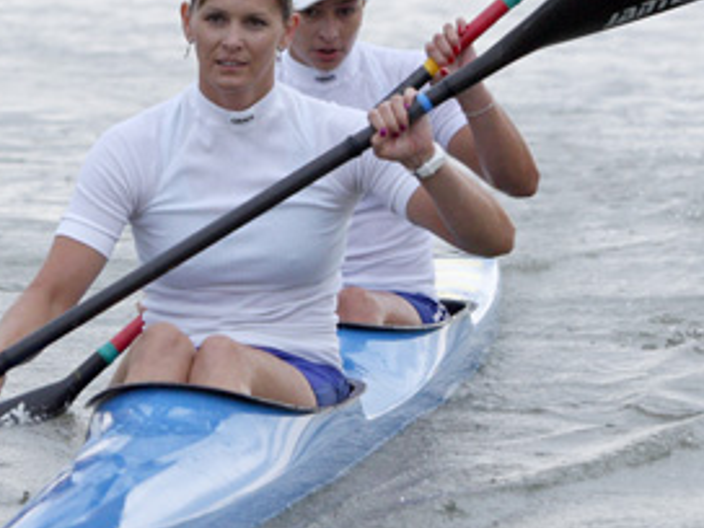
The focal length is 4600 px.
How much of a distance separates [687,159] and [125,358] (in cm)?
1286

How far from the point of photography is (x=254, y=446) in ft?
39.6

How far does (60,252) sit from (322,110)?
0.88m

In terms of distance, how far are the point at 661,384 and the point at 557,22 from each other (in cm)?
301

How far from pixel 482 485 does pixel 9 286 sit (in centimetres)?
611

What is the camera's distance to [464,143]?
14600 millimetres

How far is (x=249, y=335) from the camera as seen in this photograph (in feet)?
40.6

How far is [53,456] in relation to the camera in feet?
46.5

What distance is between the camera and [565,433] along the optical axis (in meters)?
14.6

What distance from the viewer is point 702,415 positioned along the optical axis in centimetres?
1493

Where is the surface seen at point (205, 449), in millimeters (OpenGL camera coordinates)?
(-376, -475, -11819)

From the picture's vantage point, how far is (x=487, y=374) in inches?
642

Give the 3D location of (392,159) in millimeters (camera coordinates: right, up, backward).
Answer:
(101, 264, -11615)

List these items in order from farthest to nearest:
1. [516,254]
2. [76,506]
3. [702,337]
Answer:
[516,254] > [702,337] > [76,506]

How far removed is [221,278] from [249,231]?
0.18 metres

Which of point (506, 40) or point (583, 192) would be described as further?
point (583, 192)

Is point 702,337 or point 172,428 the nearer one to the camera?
point 172,428

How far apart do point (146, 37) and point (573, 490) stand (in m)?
21.2

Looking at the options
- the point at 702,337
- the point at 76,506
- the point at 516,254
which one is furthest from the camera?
the point at 516,254

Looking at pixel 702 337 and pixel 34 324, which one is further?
pixel 702 337

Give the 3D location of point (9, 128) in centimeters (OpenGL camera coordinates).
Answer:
(-199, 79, -2665)

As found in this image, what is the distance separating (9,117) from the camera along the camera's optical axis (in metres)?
27.4

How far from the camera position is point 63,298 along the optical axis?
11961mm
